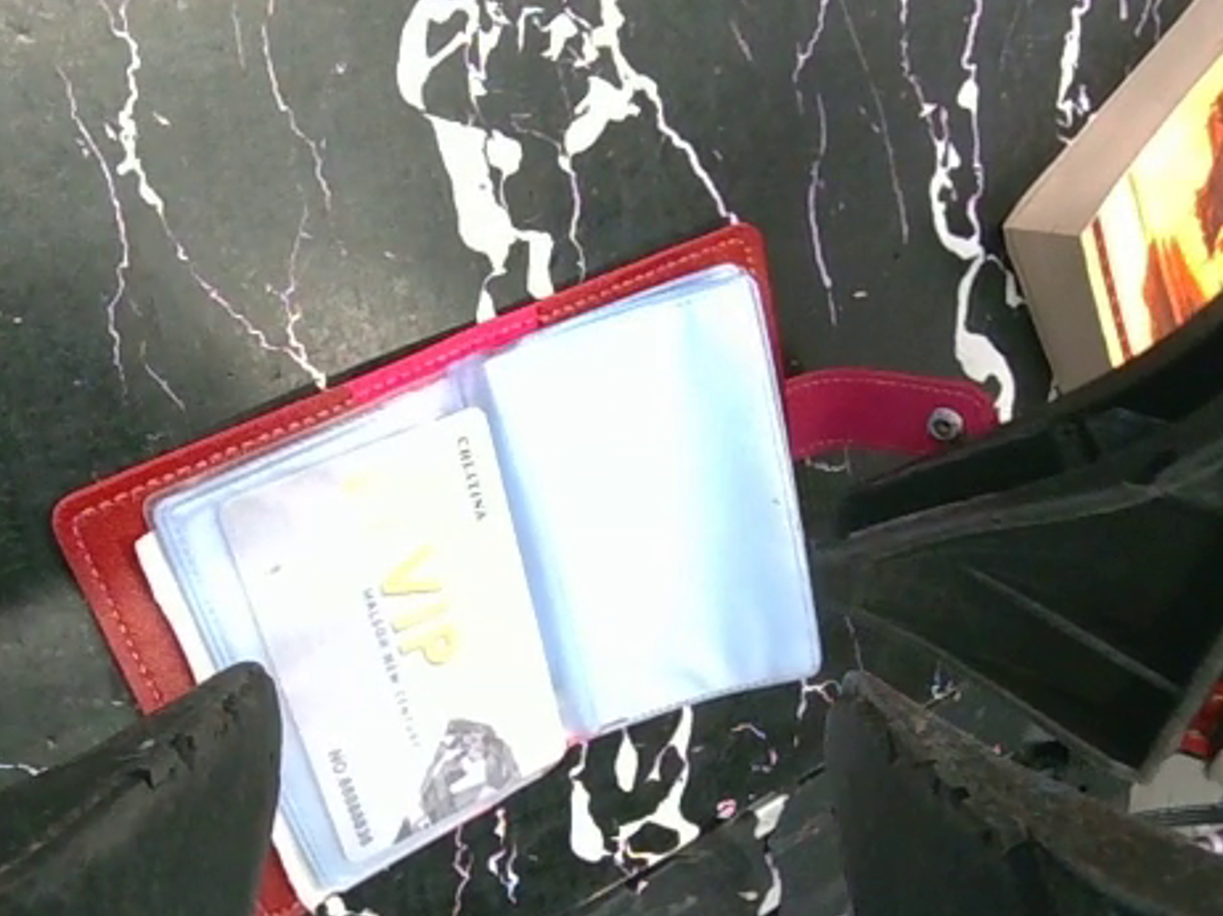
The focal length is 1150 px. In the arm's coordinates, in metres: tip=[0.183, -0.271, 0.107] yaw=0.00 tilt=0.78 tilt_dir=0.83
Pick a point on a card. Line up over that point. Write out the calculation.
Card: at (374, 541)
Spot straight below the gripper: (307, 525)
Gap right in the picture ≈ 0.014 m
Gap up in the picture ≈ -0.005 m
Picture right, in the arm's axes = (cos(yaw), sin(yaw)) = (cos(0.00), sin(0.00)) = (1.000, 0.000)
Picture up, in the arm's axes = (-sin(yaw), cos(yaw)) = (0.000, 1.000)
Move = gap right * picture right + gap up * picture up = 0.014 * (1.000, 0.000) + (-0.005) * (0.000, 1.000) = (0.014, -0.005) m
Goal = tip + move = (0.183, -0.271) + (0.014, -0.005) = (0.197, -0.276) m
Length of the move = sqrt(0.014^2 + (-0.005)^2) = 0.015 m
Lined up before the move (within 0.02 m)? 0.015 < 0.02, so yes
